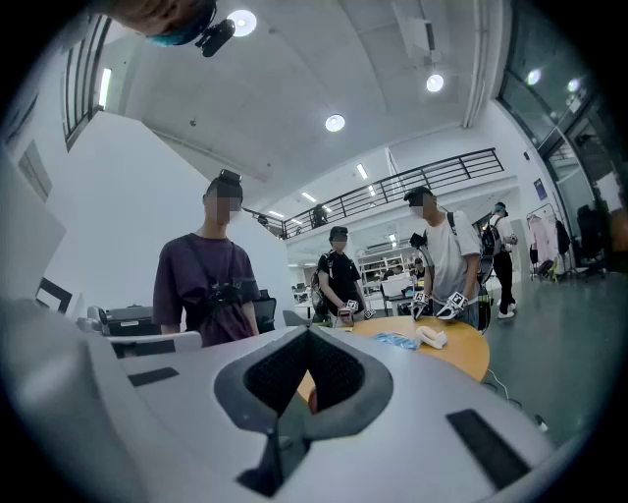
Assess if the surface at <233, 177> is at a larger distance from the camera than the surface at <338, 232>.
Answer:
No.
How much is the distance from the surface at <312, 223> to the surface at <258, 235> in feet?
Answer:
Approx. 8.4 ft.
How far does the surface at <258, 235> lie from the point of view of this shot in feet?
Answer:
Approx. 8.7 ft.
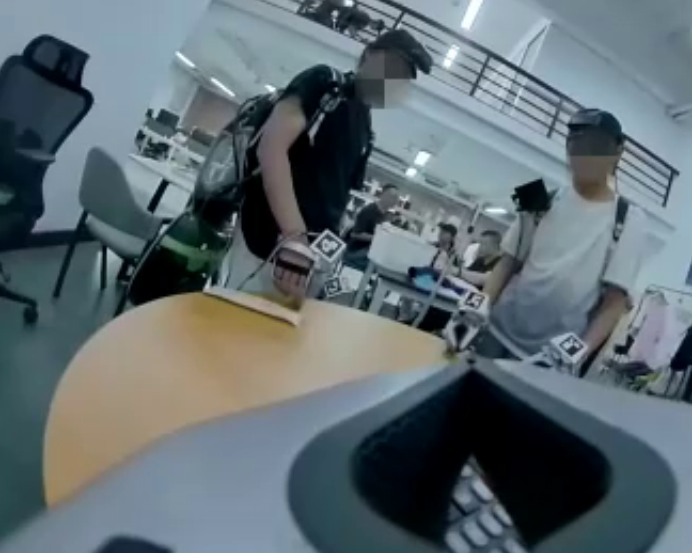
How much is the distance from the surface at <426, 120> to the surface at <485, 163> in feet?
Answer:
Approx. 3.5 ft.
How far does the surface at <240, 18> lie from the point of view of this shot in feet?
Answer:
Approx. 10.8 ft.
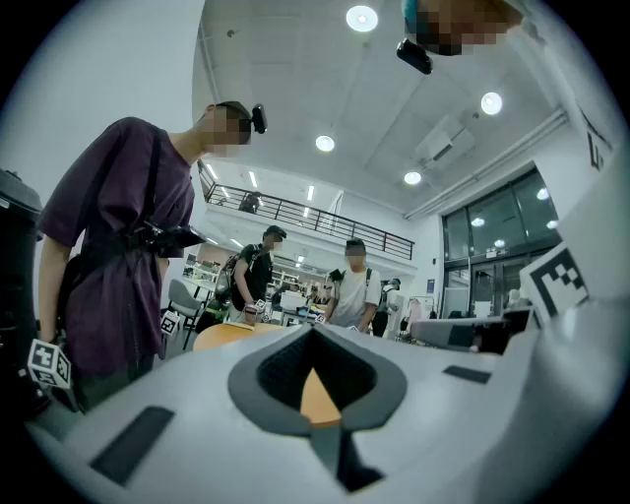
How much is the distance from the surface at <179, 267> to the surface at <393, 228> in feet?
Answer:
Approx. 19.5 ft.
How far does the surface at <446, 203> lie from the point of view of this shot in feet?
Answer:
Approx. 12.4 ft.
